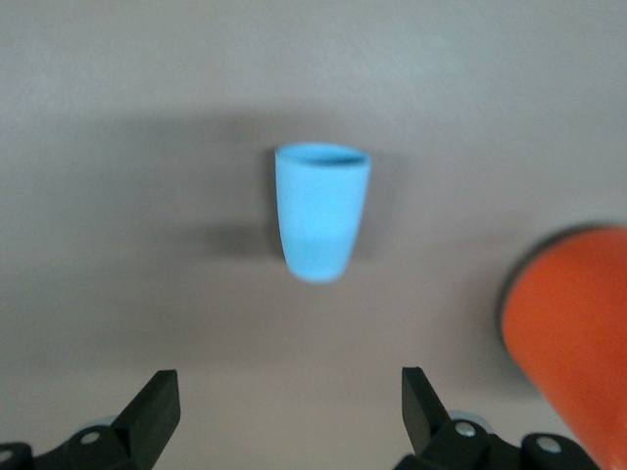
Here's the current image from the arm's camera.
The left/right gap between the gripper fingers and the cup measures 17 mm right.
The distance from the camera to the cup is 295 mm.
